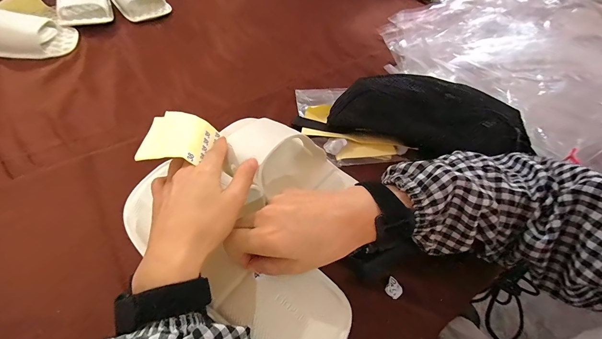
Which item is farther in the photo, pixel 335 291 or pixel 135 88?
pixel 135 88

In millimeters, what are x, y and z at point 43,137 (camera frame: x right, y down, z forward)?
(-357, -45, 388)

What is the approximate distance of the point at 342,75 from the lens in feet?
1.776

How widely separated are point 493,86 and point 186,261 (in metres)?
0.546

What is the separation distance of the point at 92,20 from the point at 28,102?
23.6 cm

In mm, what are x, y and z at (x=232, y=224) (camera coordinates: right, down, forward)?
(-59, 47, 240)

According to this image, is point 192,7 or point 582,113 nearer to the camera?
point 582,113

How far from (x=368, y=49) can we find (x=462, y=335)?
0.523 meters

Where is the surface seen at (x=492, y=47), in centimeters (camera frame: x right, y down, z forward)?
(35.1, -22.3, 51.3)

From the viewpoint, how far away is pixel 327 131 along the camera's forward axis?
416 mm

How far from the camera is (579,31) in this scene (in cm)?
62.5

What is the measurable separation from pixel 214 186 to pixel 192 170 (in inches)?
1.28

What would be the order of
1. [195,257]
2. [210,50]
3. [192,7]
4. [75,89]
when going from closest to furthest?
[195,257] < [75,89] < [210,50] < [192,7]

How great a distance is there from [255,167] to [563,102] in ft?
1.561

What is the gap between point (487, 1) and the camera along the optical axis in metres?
0.552

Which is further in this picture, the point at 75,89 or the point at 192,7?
the point at 192,7

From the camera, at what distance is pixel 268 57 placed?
0.549 metres

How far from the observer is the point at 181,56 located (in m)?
0.545

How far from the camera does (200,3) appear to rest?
676 mm

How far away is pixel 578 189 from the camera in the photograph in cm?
24.1

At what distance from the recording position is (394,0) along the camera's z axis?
0.749 metres

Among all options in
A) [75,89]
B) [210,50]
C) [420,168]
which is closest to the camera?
[420,168]

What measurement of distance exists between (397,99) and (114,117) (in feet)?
1.413
